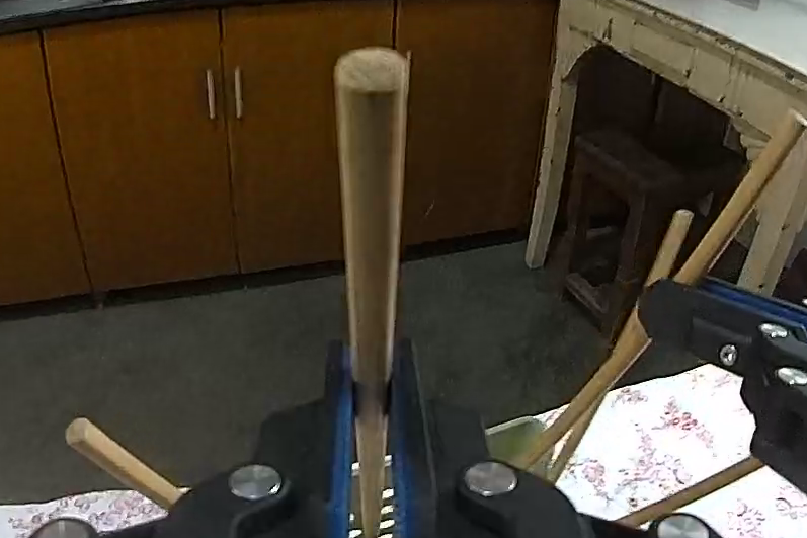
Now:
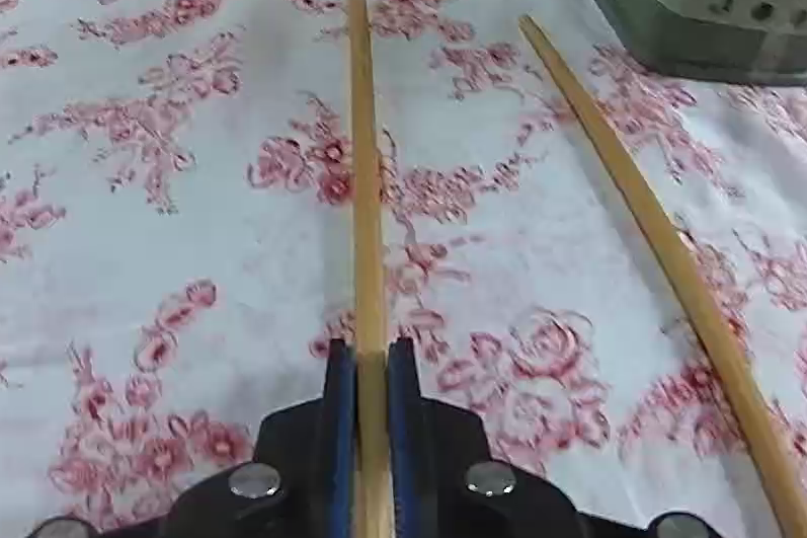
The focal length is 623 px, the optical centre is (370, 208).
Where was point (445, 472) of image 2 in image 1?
on the gripper
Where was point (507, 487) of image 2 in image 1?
on the gripper
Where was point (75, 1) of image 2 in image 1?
out of view
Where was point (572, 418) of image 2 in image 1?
out of view
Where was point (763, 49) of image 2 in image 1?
out of view
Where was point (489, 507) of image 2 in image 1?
on the gripper
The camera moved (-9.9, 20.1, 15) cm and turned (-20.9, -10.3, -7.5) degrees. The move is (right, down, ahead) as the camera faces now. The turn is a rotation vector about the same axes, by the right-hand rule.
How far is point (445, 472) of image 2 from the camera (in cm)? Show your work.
Same point in image 1: it moves with the camera, so can't triangulate
Depth by eye: about 7.8 cm
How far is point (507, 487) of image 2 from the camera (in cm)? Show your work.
Same point in image 1: it moves with the camera, so can't triangulate
Depth by eye: about 7.4 cm
